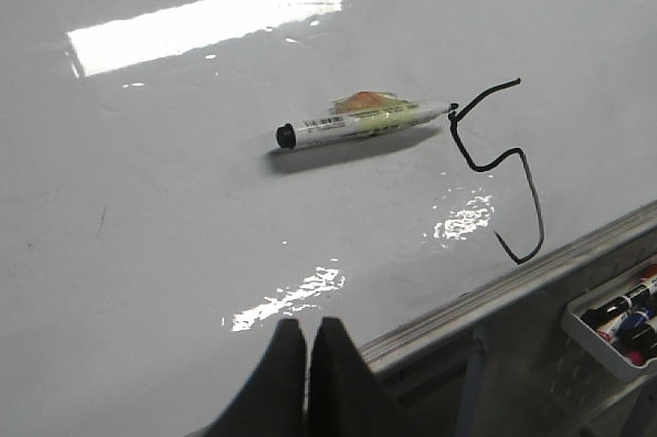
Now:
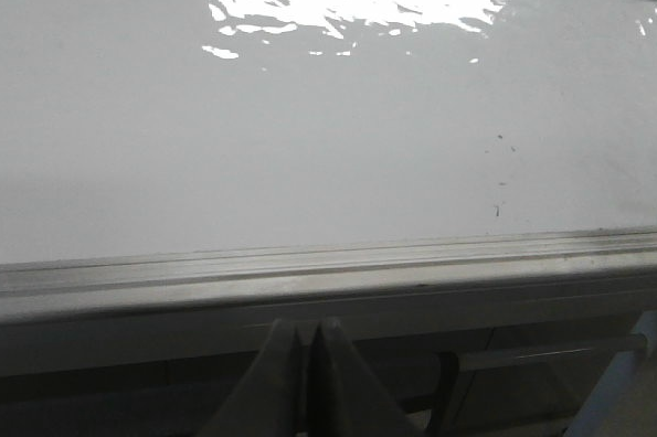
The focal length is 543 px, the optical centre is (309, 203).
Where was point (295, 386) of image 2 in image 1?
on the gripper
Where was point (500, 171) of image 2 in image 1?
[323, 315]
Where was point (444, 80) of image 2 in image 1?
[267, 267]
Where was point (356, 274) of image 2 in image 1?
hidden
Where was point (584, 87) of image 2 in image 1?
[364, 233]
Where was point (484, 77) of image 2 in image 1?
[294, 254]
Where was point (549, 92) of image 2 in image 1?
[341, 246]
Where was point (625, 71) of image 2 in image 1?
[388, 210]
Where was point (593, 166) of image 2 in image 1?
[384, 285]
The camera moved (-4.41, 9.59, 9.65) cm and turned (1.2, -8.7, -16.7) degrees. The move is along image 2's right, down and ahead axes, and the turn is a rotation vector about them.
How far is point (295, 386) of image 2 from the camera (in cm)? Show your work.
Match in image 1: it moves with the camera, so can't triangulate
Estimated depth ≈ 8.5 cm
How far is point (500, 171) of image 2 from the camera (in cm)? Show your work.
Match in image 1: (323, 315)
Lens distortion: small
Without the rotation = (323, 315) rotated by (-1.2, 8.7, 16.7) degrees = (370, 339)
Disparity in y = 339 - 171 = 168 px
Pixels from centre = 339 - 203 = 136 px
Depth = (focal length × move down - pixels from centre × move ahead) / disparity = (543 × 9.59 - 136 × 9.65) / 168 = (5207.37 - 1312.4) / 168 = 3894.97 / 168 = 23.2 cm
